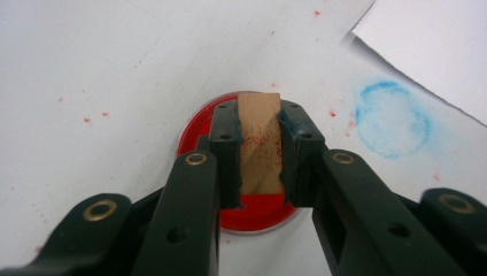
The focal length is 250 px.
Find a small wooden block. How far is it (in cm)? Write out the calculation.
Location: (259, 105)
Edges: (258, 93), (261, 193)
Apparent size = sqrt((261 - 258)**2 + (193 - 93)**2) = 100 px
Actual size ~ 4.1 cm
Depth = focal length * actual size / apparent size = 250 * 4.1 / 100 = 10.2 cm
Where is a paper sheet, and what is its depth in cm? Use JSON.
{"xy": [426, 35], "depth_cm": 16.4}
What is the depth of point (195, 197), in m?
0.06
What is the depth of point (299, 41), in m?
0.17
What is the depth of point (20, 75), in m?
0.17
